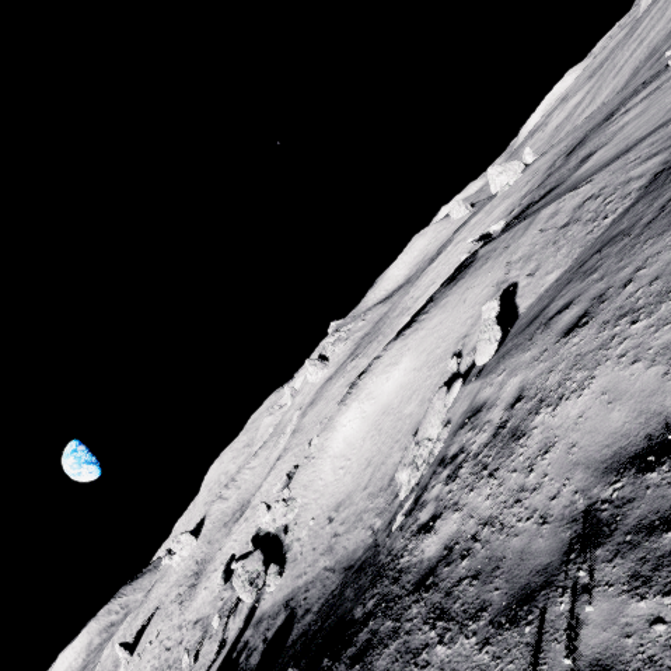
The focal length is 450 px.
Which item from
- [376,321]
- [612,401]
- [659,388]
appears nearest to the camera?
[659,388]

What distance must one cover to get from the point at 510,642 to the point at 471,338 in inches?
357

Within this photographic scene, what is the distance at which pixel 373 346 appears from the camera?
38371 mm

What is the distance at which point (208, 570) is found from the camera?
44970mm

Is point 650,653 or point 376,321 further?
point 376,321

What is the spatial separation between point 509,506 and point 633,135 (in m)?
14.4

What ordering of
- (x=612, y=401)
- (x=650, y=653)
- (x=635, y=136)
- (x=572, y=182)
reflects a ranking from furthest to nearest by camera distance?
(x=572, y=182) → (x=635, y=136) → (x=612, y=401) → (x=650, y=653)

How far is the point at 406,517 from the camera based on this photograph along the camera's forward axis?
25.4ft

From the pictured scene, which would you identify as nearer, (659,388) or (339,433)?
(659,388)

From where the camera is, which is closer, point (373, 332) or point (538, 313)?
point (538, 313)

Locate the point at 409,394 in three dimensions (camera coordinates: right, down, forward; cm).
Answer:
(241, 191, 1388)

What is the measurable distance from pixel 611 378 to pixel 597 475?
1183mm

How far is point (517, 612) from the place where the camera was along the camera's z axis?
360 cm

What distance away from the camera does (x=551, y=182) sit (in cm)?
1877

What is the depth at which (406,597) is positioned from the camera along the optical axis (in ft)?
18.6

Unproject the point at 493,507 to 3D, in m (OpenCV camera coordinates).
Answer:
(1.97, 2.13, 5.18)

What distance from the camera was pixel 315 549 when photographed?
1433 centimetres

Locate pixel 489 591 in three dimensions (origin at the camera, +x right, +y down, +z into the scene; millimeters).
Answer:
(1568, 2600, 4170)

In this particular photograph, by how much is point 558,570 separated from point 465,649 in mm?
1201

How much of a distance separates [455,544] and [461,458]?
159cm

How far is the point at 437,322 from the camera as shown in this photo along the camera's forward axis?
15844 millimetres

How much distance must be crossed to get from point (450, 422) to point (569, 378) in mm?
3819

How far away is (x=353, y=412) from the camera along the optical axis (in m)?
18.6
